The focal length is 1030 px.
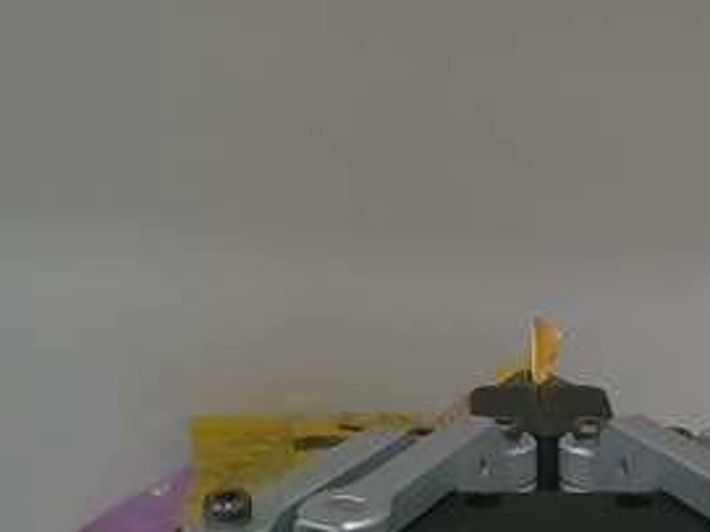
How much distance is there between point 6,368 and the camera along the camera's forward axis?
499mm

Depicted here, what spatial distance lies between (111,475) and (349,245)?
6.24 inches

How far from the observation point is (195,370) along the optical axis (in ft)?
1.652

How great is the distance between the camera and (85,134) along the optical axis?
1.533 feet

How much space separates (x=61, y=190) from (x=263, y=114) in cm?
9.5

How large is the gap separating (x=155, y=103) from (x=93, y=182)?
0.150 feet

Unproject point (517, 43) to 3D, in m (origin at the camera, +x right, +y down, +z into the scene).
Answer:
(0.075, -0.102, 0.460)

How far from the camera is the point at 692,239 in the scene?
49.2cm

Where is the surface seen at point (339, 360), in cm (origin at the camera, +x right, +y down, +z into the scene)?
(-0.6, 4.5, 50.5)

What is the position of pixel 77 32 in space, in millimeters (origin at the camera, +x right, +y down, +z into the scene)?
(-119, -102, 453)

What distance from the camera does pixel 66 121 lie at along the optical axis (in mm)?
465

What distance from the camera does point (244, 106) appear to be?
1.529 ft

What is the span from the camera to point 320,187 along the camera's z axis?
0.479m

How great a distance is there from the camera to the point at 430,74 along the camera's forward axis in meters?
0.464

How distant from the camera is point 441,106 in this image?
469 millimetres

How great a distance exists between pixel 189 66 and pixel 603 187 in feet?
0.656

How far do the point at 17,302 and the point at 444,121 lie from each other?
211mm

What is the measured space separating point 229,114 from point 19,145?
92mm
